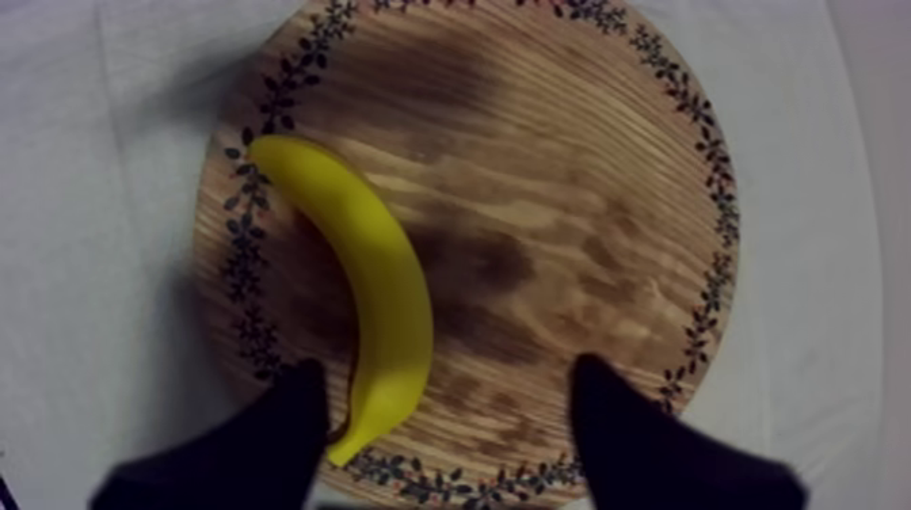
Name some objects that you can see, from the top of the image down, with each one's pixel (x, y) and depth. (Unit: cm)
- round wooden board: [559, 178], 26.7 cm
- yellow banana: [382, 269], 20.9 cm

